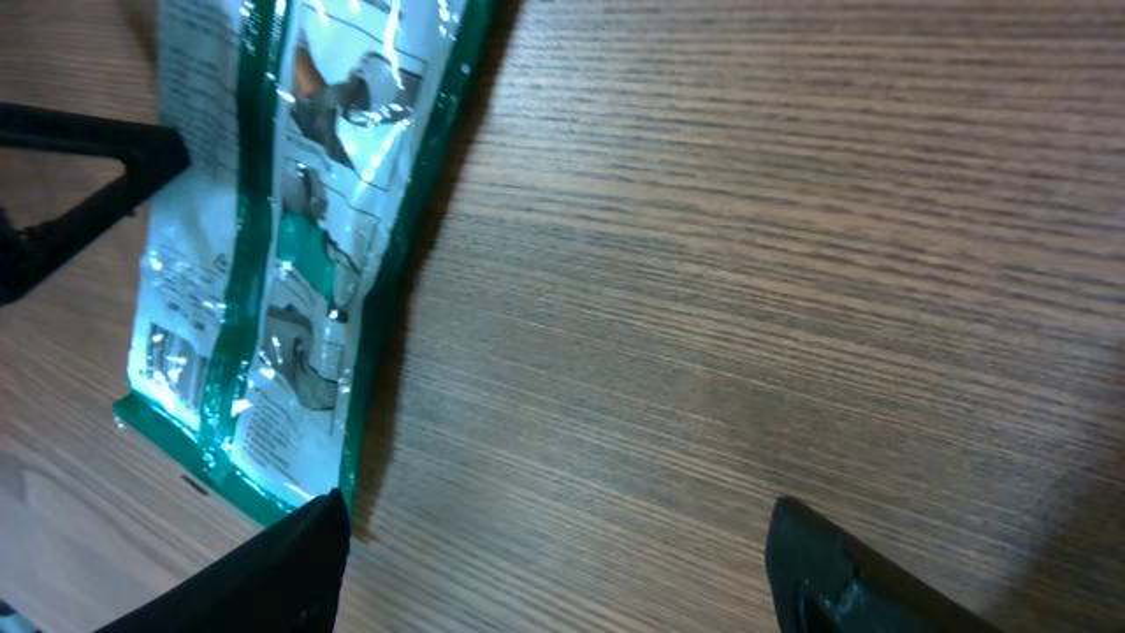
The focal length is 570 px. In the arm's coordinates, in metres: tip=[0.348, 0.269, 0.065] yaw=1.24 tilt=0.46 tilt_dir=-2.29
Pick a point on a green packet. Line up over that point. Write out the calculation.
Green packet: pixel (313, 87)
Where the gripper would land: (671, 376)
Error right in the image ≈ -0.117 m
Error up in the image ≈ 0.081 m
Image right, in the arm's axes = (cos(yaw), sin(yaw)) = (cos(1.24), sin(1.24)) = (0.325, 0.946)
Image up, in the arm's axes = (-sin(yaw), cos(yaw)) = (-0.946, 0.325)
Move = error right × image right + error up × image up = -0.117 × (0.325, 0.946) + 0.081 × (-0.946, 0.325) = (-0.115, -0.084) m
Goal = tip + move = (0.348, 0.269) + (-0.115, -0.084) = (0.233, 0.185) m
Distance to move = √((-0.115)² + (-0.084)²) = 0.142 m
Lined up before moving (within 0.02 m)? 0.142 ≥ 0.02, so no
